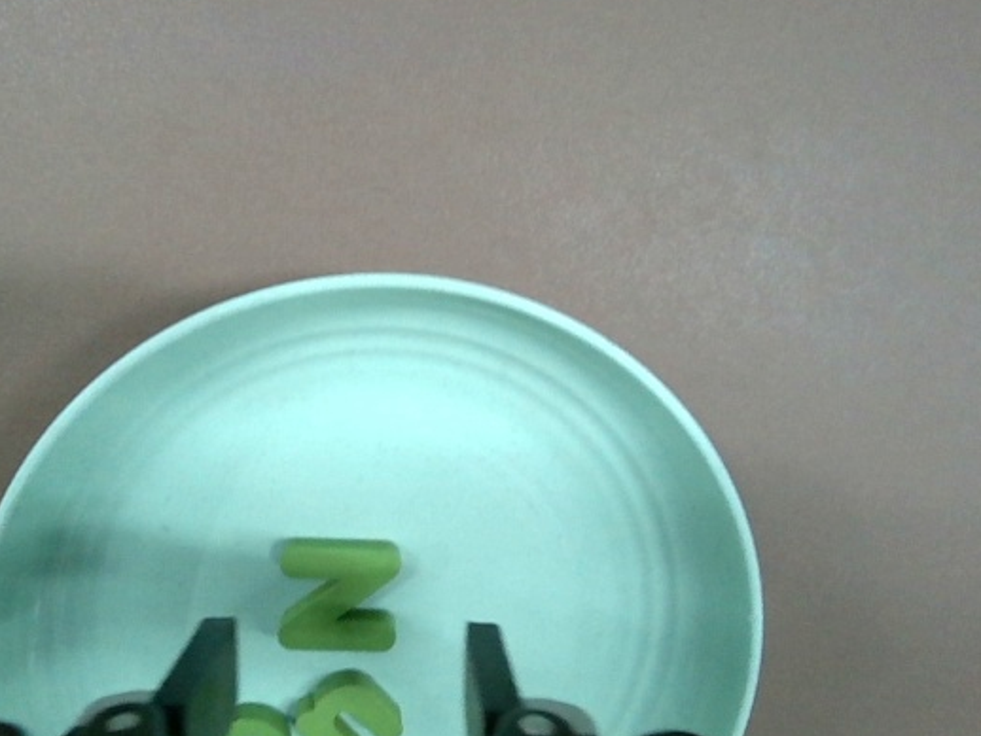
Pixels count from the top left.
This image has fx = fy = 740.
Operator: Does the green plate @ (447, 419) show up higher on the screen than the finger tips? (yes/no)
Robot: Yes.
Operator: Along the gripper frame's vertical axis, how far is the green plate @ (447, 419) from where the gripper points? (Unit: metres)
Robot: The gripper should go 0.056 metres up.
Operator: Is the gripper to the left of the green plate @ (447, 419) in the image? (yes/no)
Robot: yes
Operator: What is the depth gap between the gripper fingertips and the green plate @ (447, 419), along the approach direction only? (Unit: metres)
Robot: About 0.031 metres along the axis.
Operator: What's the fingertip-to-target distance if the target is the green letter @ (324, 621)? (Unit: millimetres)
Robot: It's 31 millimetres.
